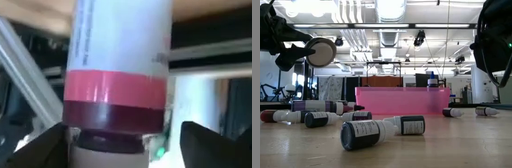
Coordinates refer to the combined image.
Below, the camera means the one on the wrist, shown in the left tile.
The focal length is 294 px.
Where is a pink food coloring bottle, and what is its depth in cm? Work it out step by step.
Location: (124, 27)
Endpoints: (64, 84), (167, 91)
Apparent size = √((167 - 64)² + (91 - 84)²) = 103 px
True size ≈ 3.1 cm
Distance = focal length × true size / apparent size = 294 × 3.1 / 103 = 8.8 cm
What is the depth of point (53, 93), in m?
0.25
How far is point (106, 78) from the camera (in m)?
0.08
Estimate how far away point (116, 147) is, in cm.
8.3
